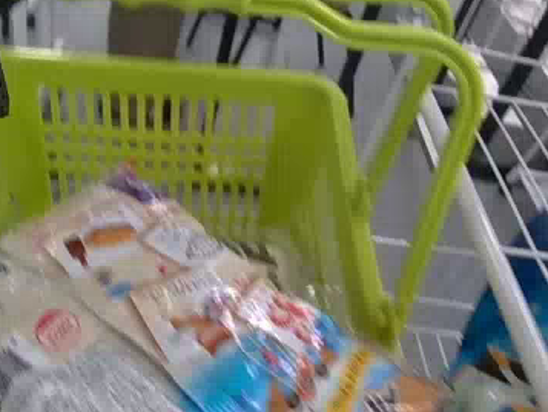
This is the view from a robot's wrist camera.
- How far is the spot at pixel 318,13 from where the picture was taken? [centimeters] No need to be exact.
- Roughly 21 centimeters.
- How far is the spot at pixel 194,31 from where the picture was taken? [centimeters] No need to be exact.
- Roughly 239 centimeters.
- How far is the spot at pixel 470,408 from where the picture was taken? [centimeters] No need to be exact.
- Roughly 46 centimeters.
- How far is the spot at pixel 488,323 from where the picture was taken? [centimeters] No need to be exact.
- Roughly 49 centimeters.
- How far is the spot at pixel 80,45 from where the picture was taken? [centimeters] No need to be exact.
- Roughly 212 centimeters.
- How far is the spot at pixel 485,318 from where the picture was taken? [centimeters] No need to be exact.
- Roughly 49 centimeters.
